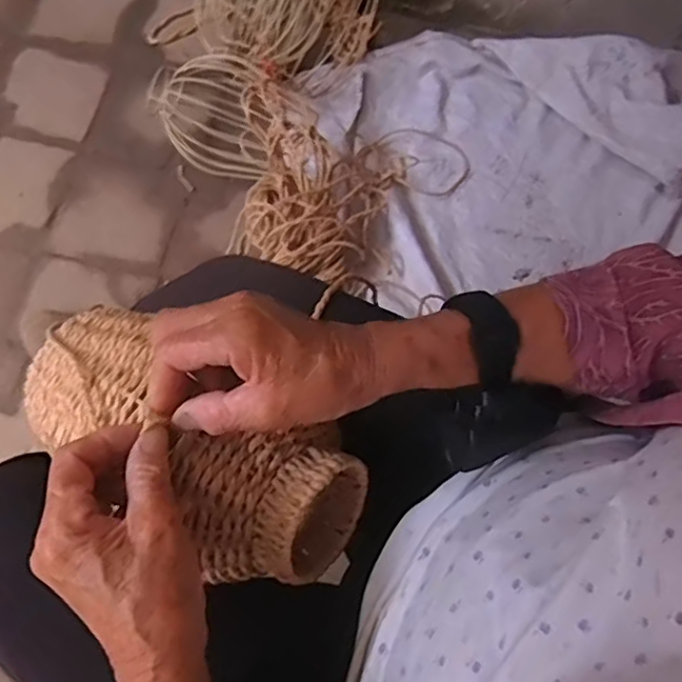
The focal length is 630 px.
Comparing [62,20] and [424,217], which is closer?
[424,217]

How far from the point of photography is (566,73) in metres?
1.175

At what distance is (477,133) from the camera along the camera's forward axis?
1.186 metres

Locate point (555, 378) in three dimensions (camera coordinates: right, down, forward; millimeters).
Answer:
(126, 22, 368)

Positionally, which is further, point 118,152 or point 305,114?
point 118,152

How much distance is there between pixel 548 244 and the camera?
42.48 inches

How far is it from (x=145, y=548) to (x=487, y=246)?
0.883m

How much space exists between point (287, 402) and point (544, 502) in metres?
0.145

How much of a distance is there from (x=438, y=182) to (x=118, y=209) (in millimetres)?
558

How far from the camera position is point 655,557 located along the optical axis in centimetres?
26.1

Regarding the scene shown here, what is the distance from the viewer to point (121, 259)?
3.368 ft

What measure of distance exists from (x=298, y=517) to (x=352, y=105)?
1.003 meters

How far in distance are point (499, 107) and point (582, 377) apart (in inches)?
38.23

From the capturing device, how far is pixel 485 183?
113.6 cm

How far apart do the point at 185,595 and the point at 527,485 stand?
19.0 cm

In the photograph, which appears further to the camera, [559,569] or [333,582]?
[333,582]

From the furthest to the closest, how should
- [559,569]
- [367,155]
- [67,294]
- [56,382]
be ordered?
[367,155], [67,294], [56,382], [559,569]

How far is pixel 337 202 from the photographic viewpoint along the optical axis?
0.982 metres

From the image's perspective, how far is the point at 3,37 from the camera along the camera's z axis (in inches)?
46.67

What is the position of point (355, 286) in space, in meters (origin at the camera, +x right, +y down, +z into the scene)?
(0.022, -0.085, 0.983)

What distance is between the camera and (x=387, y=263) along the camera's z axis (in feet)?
3.330

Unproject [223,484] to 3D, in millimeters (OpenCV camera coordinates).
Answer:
(-68, 83, 362)

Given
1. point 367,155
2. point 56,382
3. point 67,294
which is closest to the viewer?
point 56,382
